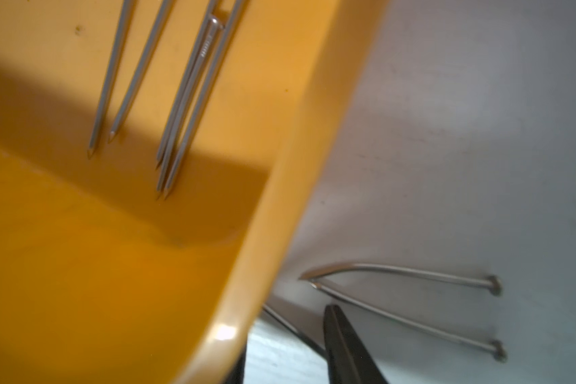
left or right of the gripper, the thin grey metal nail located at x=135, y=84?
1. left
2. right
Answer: 1.
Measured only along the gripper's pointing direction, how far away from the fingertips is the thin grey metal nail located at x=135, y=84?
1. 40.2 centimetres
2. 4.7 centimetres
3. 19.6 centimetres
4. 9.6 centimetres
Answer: 2.
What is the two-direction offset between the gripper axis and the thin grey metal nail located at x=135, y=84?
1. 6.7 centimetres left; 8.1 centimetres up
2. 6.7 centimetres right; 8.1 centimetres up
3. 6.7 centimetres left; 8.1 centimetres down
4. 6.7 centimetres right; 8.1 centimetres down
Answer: 1.
